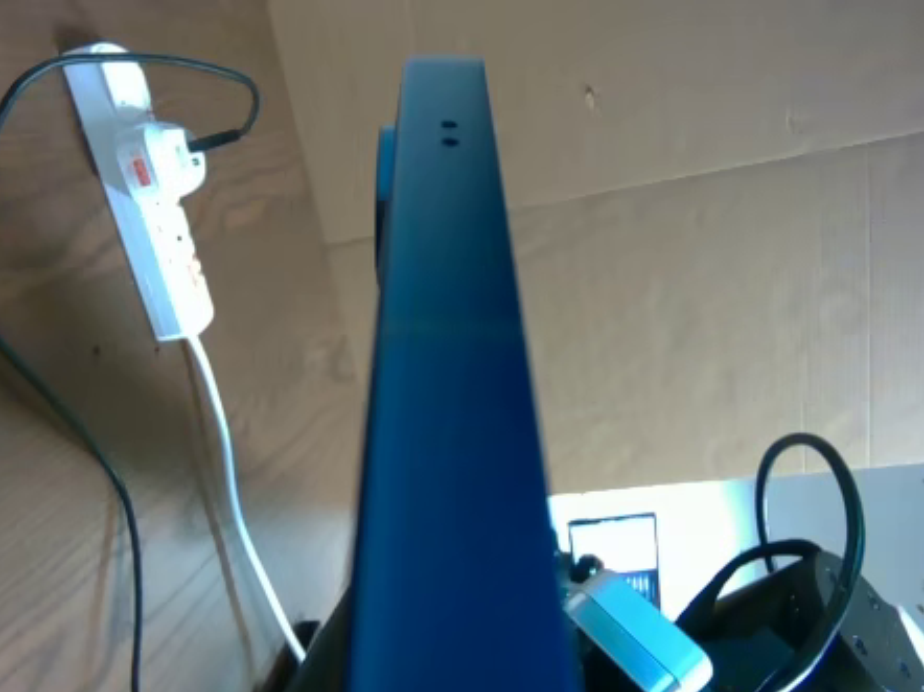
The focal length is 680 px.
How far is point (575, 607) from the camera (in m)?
0.19
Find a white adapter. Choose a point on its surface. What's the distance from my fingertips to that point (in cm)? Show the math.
Where the fingertips would meet: at (416, 616), depth: about 9.5 cm
White adapter: at (151, 170), depth: about 44.4 cm
Forward = object depth - fingertip depth = 44.4 - 9.5 = 34.9 cm
Right of the fingertips: about -17.7 cm
Down from the fingertips: about -16.9 cm
Distance = sqrt(forward^2 + right^2 + down^2) = sqrt(34.9^2 + (-17.7)^2 + (-16.9)^2) = 42.6 cm
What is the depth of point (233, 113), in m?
0.70
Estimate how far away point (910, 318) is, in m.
0.78
